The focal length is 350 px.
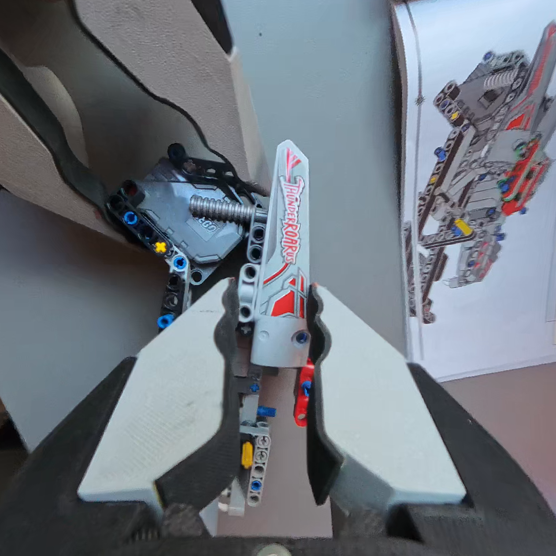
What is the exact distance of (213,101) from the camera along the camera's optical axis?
0.119 metres

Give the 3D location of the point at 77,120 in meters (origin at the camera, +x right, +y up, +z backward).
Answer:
(-0.089, 0.067, -0.166)

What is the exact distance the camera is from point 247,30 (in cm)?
16.8

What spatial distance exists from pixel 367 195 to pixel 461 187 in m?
0.046

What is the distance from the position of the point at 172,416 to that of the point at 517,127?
19.2 cm

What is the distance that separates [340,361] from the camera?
9.2 cm

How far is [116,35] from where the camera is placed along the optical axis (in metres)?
0.100

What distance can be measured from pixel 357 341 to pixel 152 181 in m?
0.107

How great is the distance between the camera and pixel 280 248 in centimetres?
14.0

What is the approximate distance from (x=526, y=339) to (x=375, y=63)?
173mm

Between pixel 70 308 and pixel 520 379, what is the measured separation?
0.274 m

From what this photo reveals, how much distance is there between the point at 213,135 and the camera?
4.99 inches

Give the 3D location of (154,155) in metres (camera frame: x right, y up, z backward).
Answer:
(-0.060, 0.057, -0.179)

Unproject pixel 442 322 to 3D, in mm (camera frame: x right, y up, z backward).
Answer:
(95, -28, -206)

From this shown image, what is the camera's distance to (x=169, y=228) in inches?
5.92

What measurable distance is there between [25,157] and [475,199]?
194mm

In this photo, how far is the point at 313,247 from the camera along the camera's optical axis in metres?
0.193

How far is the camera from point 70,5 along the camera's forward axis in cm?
9.4
